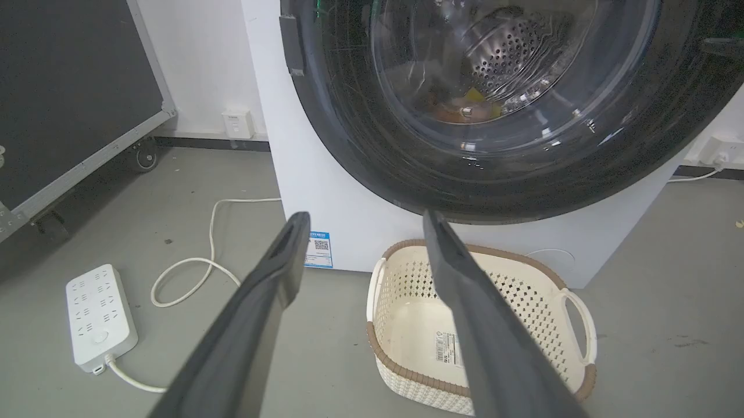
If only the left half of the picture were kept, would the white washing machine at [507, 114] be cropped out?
Yes.

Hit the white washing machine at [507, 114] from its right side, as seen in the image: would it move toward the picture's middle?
Yes.

